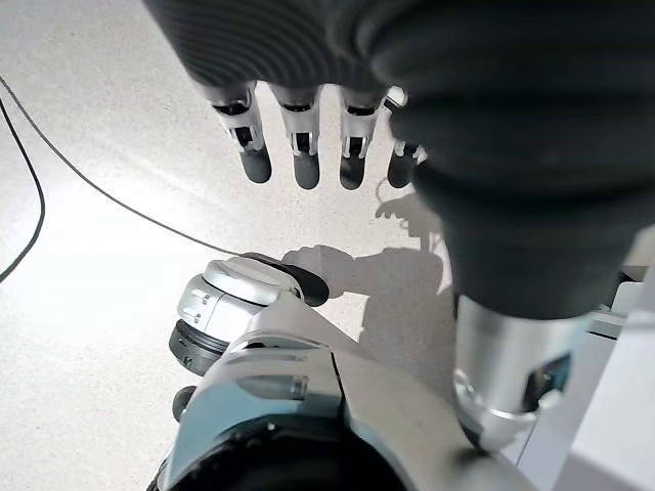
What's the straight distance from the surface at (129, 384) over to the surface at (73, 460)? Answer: 17.5 centimetres
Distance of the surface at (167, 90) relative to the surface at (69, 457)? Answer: 70.8 centimetres
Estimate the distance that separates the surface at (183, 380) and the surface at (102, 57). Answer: 60.8 centimetres
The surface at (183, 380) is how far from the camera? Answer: 60.3 centimetres
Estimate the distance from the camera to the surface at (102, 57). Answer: 56.3 centimetres
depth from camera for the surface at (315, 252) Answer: 67.6 centimetres
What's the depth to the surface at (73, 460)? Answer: 58.6 centimetres
